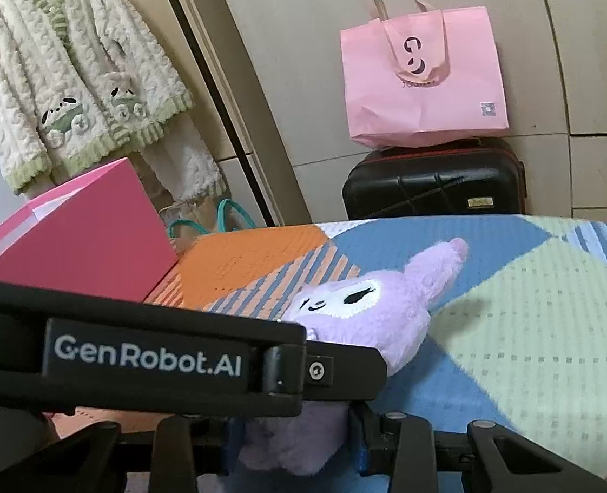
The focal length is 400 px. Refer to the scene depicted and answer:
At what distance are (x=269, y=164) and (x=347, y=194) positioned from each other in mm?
512

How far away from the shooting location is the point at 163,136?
1.147 meters

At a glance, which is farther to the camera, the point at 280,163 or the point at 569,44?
the point at 280,163

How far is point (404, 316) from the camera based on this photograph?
0.441 ft

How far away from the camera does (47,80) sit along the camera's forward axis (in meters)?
0.802

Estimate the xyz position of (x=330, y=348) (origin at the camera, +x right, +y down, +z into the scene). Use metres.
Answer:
(0.007, 0.027, 0.104)

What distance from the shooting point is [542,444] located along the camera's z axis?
121 mm

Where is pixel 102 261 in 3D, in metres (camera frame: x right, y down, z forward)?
(-0.158, 0.008, 0.291)

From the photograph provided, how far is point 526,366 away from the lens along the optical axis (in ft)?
0.510

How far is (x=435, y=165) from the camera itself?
72.9cm

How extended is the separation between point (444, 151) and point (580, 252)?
0.588m

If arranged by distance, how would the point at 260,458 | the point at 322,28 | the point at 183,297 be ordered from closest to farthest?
the point at 260,458 → the point at 183,297 → the point at 322,28

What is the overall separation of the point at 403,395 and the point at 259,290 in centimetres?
14.2

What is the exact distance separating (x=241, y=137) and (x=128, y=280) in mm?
965

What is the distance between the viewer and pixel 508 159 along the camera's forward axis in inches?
27.10

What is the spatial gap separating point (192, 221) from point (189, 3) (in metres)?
0.671

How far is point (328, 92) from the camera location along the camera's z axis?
91.5cm

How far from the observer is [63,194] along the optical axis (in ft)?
1.252

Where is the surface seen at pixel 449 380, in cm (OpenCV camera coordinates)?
(6.5, 5.7, 16.3)

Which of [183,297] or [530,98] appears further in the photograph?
[530,98]

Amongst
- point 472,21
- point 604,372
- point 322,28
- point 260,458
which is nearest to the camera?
point 260,458

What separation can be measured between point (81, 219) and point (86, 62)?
876 millimetres

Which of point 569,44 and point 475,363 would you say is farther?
point 569,44
